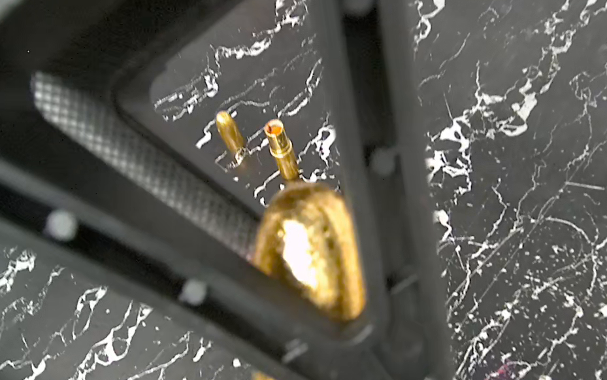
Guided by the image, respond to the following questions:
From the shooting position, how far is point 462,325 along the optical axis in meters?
0.313

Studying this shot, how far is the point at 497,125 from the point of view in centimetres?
39.7

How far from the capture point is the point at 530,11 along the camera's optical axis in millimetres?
460

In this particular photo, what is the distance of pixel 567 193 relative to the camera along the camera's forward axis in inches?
13.72

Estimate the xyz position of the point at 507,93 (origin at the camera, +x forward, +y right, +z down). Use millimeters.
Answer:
(413, 191, -82)

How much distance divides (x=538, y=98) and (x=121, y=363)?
1.387 feet

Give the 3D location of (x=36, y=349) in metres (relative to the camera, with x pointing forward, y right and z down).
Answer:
(0.380, -0.231, 0.130)

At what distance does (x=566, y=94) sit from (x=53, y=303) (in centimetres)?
49.7

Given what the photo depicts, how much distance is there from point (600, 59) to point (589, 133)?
8.3cm

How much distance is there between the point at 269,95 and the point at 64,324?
0.282 metres

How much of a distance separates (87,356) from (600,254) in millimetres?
415

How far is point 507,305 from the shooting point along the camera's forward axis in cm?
31.3

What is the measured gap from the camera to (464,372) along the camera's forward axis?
0.969 feet

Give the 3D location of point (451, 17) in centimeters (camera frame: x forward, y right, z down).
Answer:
(48.0, 15.8, -16.8)

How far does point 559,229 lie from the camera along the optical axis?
13.19 inches

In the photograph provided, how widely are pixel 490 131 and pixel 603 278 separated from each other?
14.9cm

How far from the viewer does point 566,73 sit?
410 mm

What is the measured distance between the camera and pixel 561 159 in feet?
1.199
